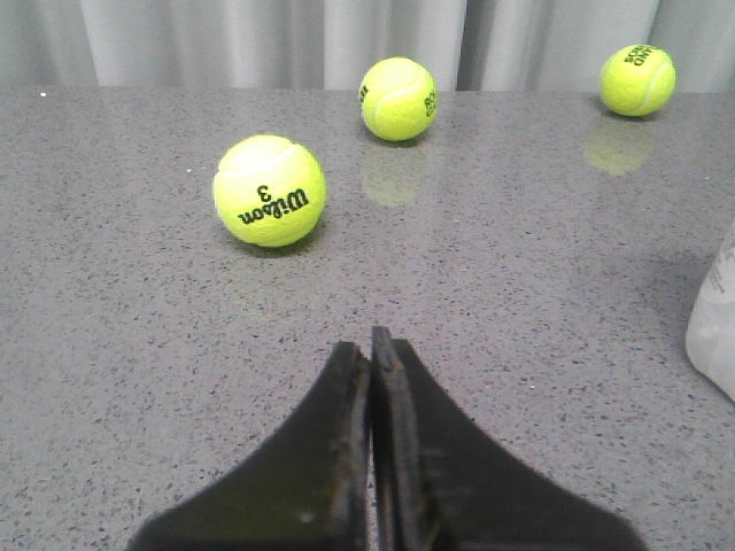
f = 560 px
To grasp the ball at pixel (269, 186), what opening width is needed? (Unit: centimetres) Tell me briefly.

Around 6.3 centimetres across.

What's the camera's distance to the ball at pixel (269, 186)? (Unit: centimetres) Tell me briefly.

Close to 31.4 centimetres.

